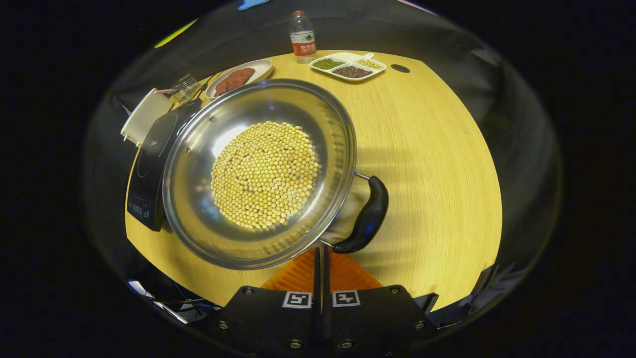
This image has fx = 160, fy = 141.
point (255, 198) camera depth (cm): 19.4
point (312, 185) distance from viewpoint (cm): 18.7
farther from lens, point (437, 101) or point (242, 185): point (437, 101)
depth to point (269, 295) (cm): 6.2
